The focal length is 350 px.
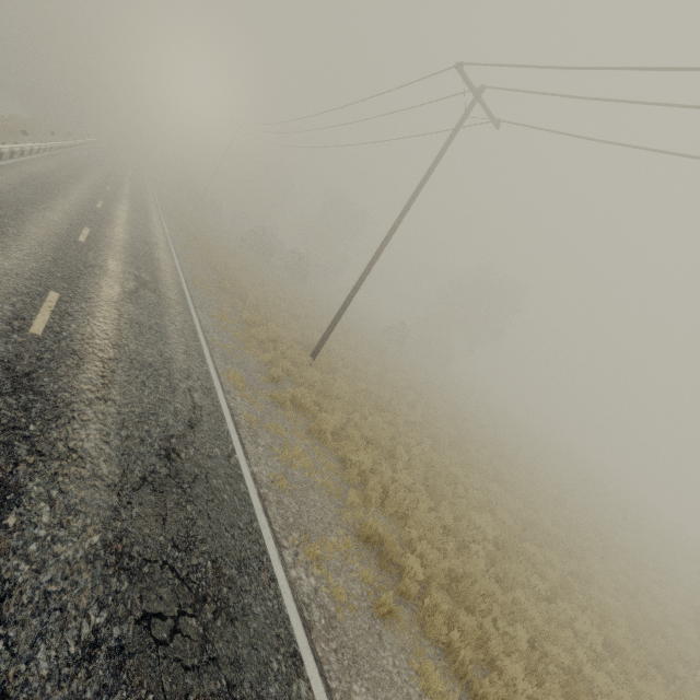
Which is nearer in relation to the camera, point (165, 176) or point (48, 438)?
point (48, 438)

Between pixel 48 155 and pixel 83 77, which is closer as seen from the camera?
pixel 48 155

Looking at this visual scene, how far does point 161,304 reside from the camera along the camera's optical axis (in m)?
11.2

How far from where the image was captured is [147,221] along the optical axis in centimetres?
2167

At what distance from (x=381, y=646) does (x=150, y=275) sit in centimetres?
1339

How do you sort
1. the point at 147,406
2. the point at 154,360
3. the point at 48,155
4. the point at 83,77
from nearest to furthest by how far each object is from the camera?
the point at 147,406, the point at 154,360, the point at 48,155, the point at 83,77

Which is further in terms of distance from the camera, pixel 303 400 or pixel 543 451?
pixel 543 451

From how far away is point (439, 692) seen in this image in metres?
4.98

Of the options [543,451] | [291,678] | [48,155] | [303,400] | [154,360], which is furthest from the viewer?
[543,451]

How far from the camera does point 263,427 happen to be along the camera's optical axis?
28.3ft

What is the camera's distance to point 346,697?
13.9 feet

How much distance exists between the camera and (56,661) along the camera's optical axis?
9.73 feet

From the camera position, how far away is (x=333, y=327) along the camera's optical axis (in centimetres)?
1433

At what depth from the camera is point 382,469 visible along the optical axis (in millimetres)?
9750

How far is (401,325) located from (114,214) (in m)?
26.6

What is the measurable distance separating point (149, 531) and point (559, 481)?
971 inches

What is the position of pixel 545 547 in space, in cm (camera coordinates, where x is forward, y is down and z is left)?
(1159, 654, -646)

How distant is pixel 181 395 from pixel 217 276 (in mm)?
14455

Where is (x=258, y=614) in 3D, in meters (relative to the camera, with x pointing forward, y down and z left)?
(4.35, 3.28, 1.13)

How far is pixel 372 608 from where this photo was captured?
18.4 feet

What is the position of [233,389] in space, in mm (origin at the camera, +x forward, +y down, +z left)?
(9352, 1067, 3112)
